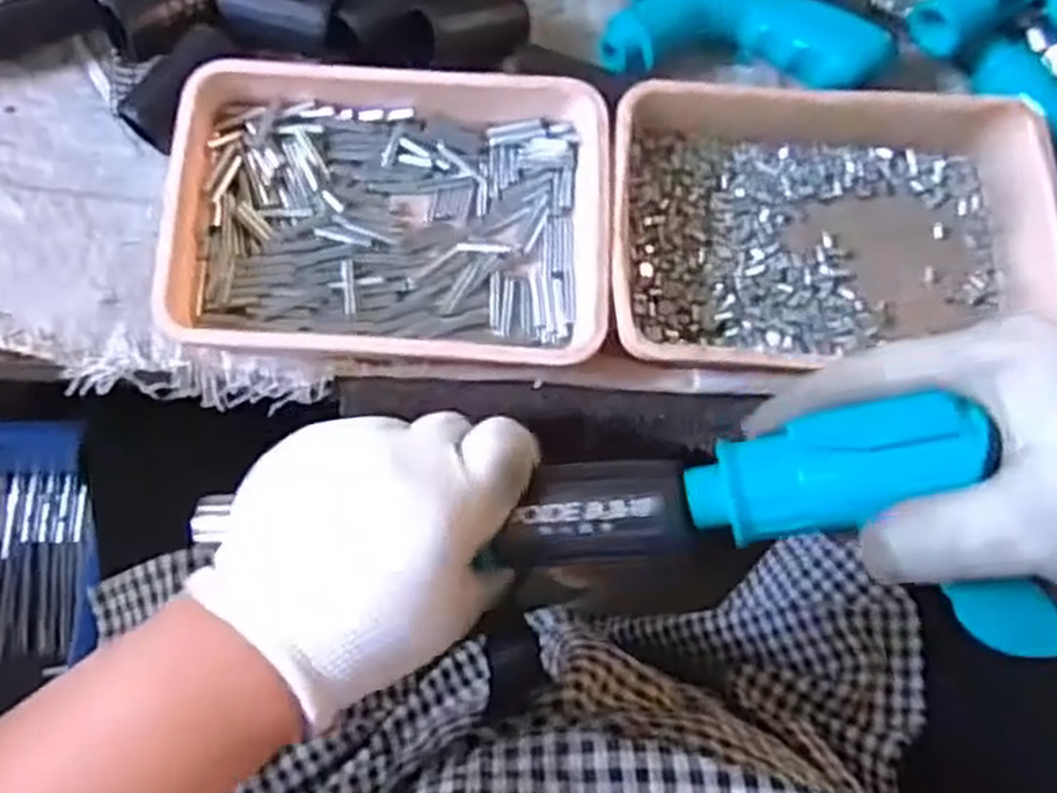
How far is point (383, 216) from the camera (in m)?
0.407
